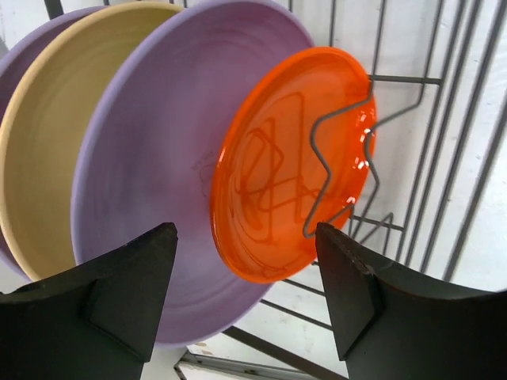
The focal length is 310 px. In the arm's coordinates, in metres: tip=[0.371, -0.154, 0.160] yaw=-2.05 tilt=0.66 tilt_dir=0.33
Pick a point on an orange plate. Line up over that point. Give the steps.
Orange plate: pixel (270, 174)
Spot straight below the gripper: (292, 183)
Offset right in the picture ≈ -0.008 m
Offset up in the picture ≈ 0.009 m
Picture right, in the arm's axes = (cos(yaw), sin(yaw)) = (cos(-2.05), sin(-2.05)) = (-0.461, -0.887)
Picture up, in the arm's axes = (-sin(yaw), cos(yaw)) = (0.887, -0.461)
Move = offset right × picture right + offset up × picture up = -0.008 × (-0.461, -0.887) + 0.009 × (0.887, -0.461) = (0.012, 0.003) m
New position = tip + move = (0.371, -0.154) + (0.012, 0.003) = (0.383, -0.151) m
Distance to move = √(0.012² + 0.003²) = 0.012 m
Lined up before moving (within 0.02 m)? 0.012 < 0.02, so yes
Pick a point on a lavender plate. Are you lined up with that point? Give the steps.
Lavender plate: pixel (18, 58)
Spot straight below the gripper: (292, 183)
Offset right in the picture ≈ -0.103 m
Offset up in the picture ≈ 0.075 m
Picture right, in the arm's axes = (cos(yaw), sin(yaw)) = (cos(-2.05), sin(-2.05)) = (-0.461, -0.887)
Picture up, in the arm's axes = (-sin(yaw), cos(yaw)) = (0.887, -0.461)
Move = offset right × picture right + offset up × picture up = -0.103 × (-0.461, -0.887) + 0.075 × (0.887, -0.461) = (0.114, 0.057) m
New position = tip + move = (0.371, -0.154) + (0.114, 0.057) = (0.485, -0.097) m
Distance to move = √(0.114² + 0.057²) = 0.127 m
Lined up (within 0.02 m)? 0.127 ≥ 0.02, so no
